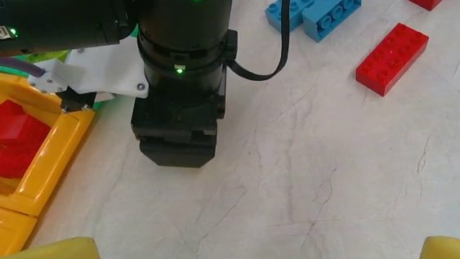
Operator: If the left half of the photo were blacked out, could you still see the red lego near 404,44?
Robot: Yes
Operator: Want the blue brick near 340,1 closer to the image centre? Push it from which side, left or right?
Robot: Right
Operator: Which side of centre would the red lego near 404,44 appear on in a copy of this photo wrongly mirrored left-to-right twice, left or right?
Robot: Right
